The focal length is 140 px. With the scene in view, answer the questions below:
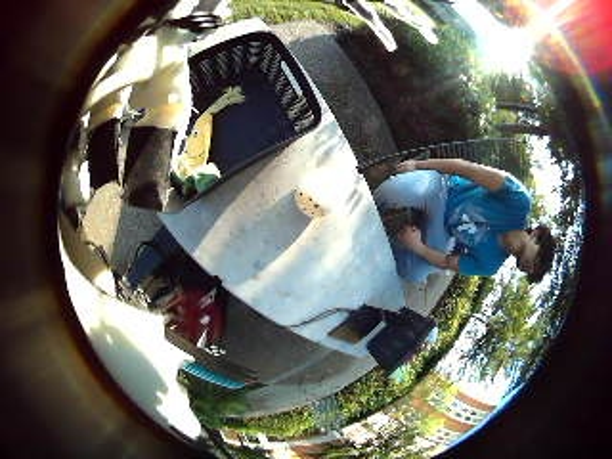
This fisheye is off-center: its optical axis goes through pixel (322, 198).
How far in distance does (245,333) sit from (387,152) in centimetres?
208.3

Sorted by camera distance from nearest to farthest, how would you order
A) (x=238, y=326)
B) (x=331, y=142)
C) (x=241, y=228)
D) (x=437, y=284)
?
(x=241, y=228)
(x=331, y=142)
(x=238, y=326)
(x=437, y=284)

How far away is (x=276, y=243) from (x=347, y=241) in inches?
9.98

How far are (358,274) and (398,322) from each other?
0.587 meters

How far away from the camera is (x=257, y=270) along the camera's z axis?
39.9 cm

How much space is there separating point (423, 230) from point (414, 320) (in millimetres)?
649

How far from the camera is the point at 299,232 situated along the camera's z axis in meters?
0.431

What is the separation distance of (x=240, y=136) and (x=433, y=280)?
366.7 cm

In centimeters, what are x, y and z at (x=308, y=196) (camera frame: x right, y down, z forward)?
(-2.5, -3.7, 33.6)

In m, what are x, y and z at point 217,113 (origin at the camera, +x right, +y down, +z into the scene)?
(-0.262, -0.251, 0.269)

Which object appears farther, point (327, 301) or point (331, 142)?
point (327, 301)

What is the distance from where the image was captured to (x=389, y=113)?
1.109 metres

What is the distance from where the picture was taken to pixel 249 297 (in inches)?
15.95

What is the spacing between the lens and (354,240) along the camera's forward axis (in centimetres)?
53.3

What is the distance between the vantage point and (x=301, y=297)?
0.481 metres

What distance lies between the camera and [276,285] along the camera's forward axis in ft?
1.422

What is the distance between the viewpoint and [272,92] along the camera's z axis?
31.4 centimetres

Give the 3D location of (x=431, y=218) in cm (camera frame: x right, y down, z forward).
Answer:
(60.5, 3.8, 65.5)

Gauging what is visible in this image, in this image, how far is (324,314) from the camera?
0.536 meters

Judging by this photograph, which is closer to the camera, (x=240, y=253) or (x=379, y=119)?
(x=240, y=253)

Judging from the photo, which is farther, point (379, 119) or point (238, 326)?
point (379, 119)

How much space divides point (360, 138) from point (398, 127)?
1.596 feet

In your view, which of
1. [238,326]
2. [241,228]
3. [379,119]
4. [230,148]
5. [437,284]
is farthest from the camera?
[437,284]
